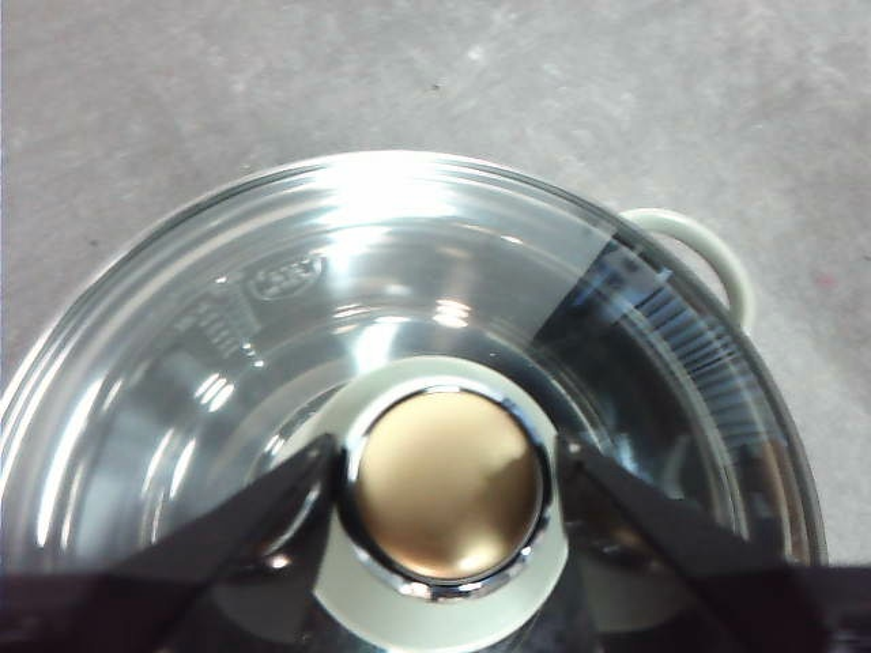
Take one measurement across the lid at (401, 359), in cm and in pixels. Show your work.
Physical size ≈ 21.0 cm
Opposite edges: (23, 366), (754, 354)
Size in the image = √((754 - 23)² + (366 - 354)²) = 731 px
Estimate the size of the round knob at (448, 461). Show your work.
Physical size ≈ 3.5 cm
Opposite edges: (448, 392), (448, 581)
Size in the image = 581 - 392 = 189 px
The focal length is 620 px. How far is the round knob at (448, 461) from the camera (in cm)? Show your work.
Distance from the camera = focal length × physical size / size in the image = 620 × 3.5 / 189 = 11.5 cm
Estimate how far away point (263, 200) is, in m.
0.193
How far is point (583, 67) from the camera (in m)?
0.431
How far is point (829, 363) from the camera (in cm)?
37.1
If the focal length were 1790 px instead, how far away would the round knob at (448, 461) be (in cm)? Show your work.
Distance from the camera = focal length × physical size / size in the image = 1790 × 3.5 / 189 = 33.1 cm
